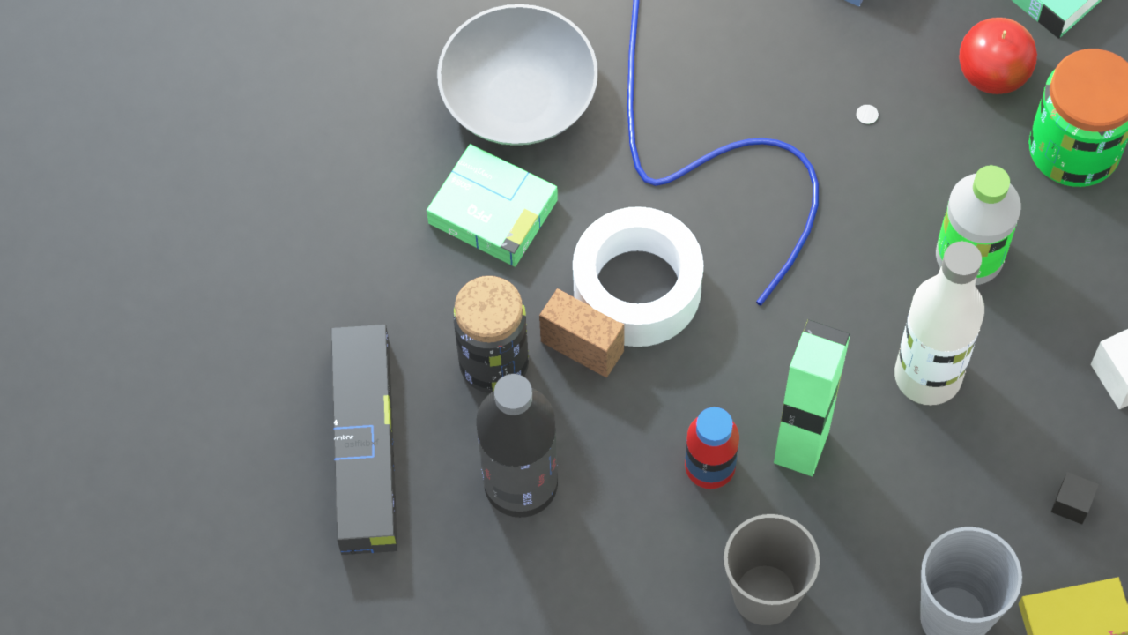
What's the depth of the box near [492, 205] in this frame?
Answer:
Estimated at 224 centimetres.
Tell me the distance from the viewpoint to the bottle near [711, 449].
Answer:
The depth is 208 centimetres.
From where this photo was taken, how far away is the cup near [770, 567]?
Answer:
212 centimetres or so.
Say the depth of the spot at [382, 293].
Answer:
Around 223 centimetres.
